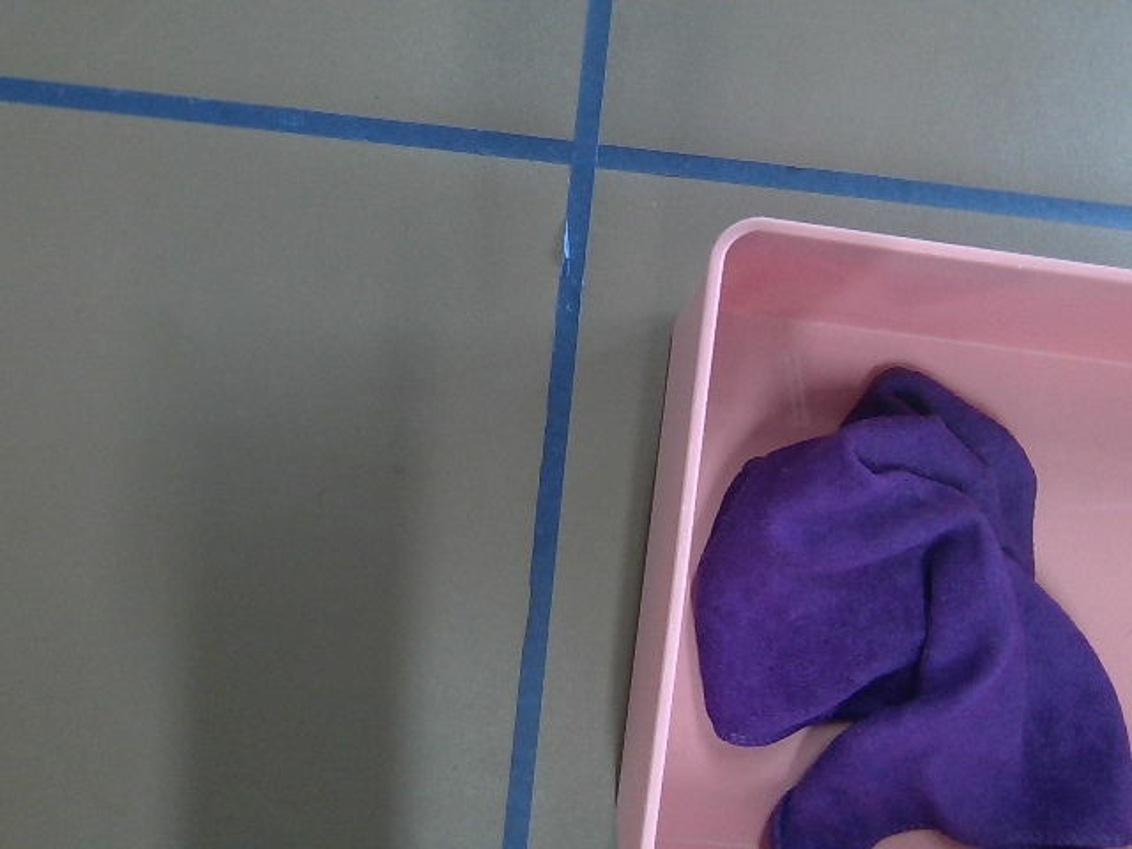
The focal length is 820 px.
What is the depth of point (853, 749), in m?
0.322
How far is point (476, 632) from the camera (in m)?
0.336
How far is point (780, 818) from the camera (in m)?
0.340
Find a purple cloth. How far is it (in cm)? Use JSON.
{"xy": [885, 586], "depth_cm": 31.8}
